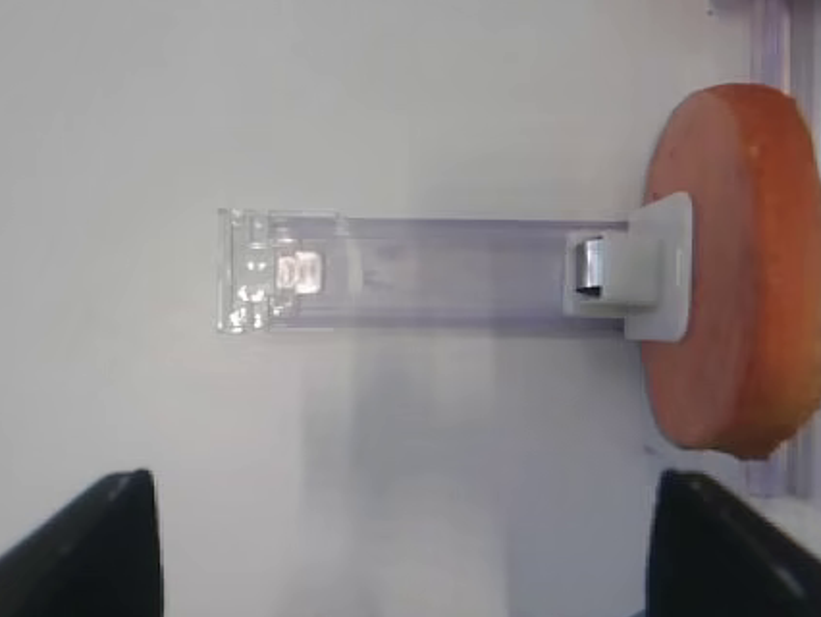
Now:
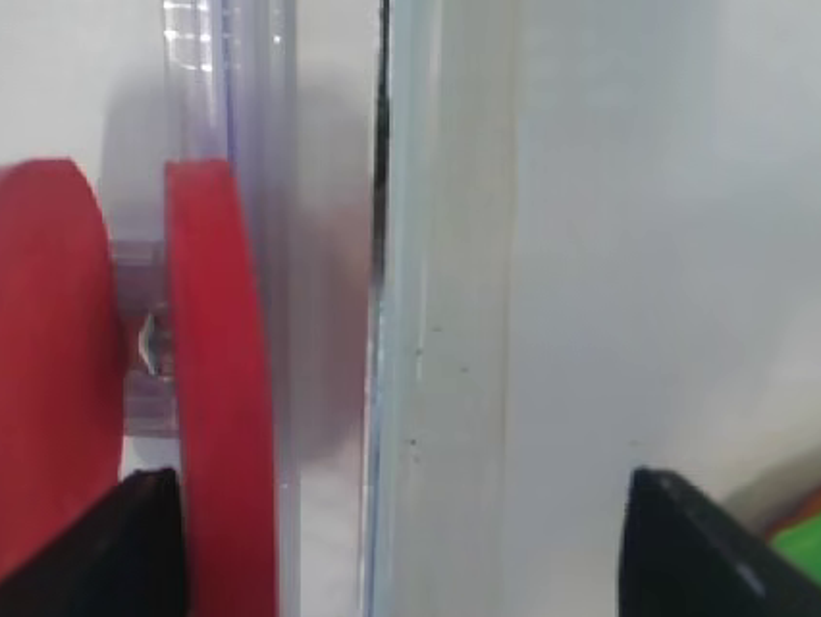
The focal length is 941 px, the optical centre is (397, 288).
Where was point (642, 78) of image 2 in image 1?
out of view
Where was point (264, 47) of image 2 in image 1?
out of view
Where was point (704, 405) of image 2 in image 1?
out of view
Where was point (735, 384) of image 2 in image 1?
out of view
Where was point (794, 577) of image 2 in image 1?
on the gripper
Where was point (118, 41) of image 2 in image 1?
out of view
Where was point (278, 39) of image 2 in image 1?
out of view
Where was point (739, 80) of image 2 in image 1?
out of view
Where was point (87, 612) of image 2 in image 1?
on the gripper
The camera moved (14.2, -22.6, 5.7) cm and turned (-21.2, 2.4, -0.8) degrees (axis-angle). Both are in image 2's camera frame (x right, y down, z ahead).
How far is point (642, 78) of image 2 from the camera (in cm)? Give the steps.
In image 1: out of view, so can't triangulate
Estimated depth ≈ 16.8 cm
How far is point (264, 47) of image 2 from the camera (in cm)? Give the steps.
In image 1: out of view, so can't triangulate
Estimated depth ≈ 16.3 cm
